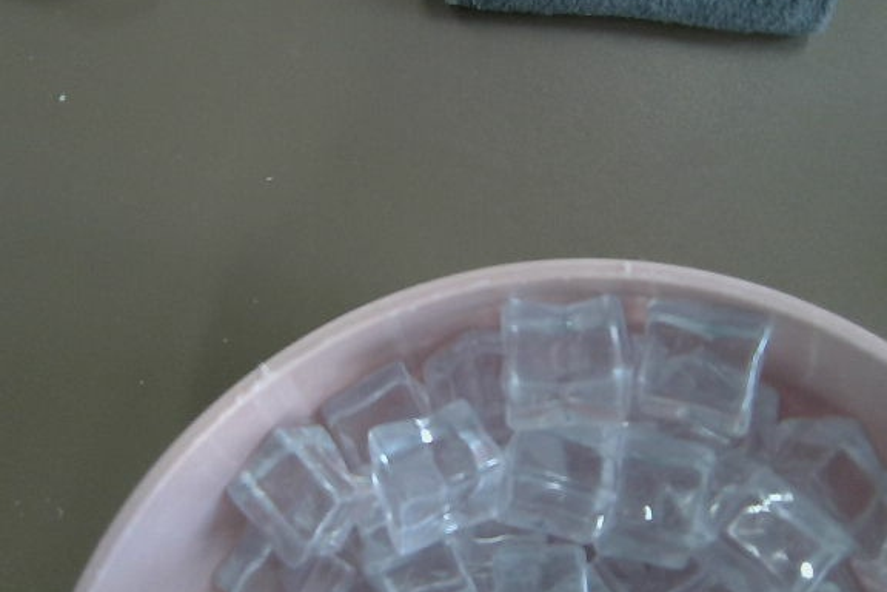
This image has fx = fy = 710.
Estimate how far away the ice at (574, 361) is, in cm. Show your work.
True span ≈ 2.5 cm
Opposite edges: (505, 364), (631, 360)
Span in pixels = √((631 − 505)² + (364 − 360)²) = 126 px
Distance = focal length × true span / span in pixels = 710 × 2.5 / 126 = 14.1 cm
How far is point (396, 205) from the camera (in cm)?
23.2
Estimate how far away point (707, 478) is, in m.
0.149
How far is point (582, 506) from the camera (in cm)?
15.4
